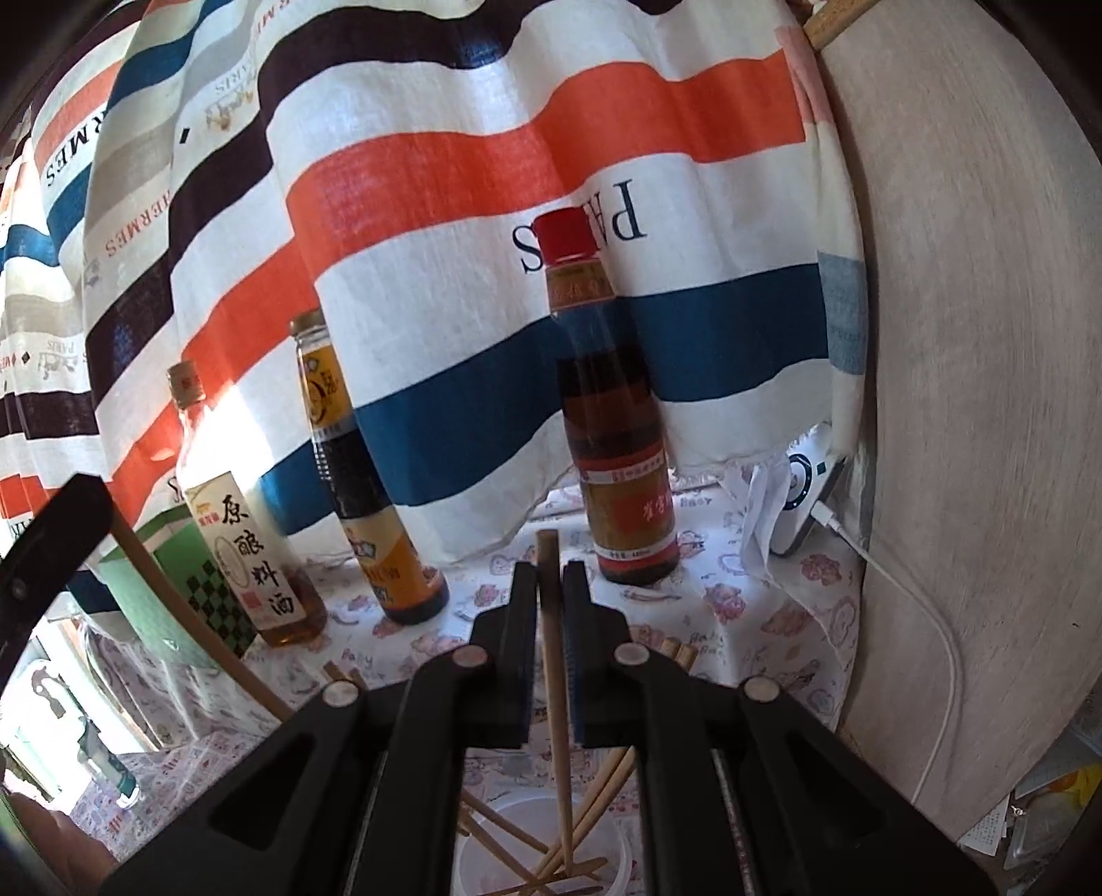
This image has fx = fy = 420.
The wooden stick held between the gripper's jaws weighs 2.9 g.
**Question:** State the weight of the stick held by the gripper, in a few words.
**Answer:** 2.9 g

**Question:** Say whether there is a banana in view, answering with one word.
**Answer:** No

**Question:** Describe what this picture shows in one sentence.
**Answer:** A black gripper holds a wooden stick above a clear round container of more sticks, with three bottles standing on a floral-patterned cloth in front of a striped curtain.

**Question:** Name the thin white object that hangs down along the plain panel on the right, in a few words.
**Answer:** A white cable

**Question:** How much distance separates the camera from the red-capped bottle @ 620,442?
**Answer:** I'd say 25.7 cm.

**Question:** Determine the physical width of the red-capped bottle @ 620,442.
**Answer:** Looks like 5.7 cm.

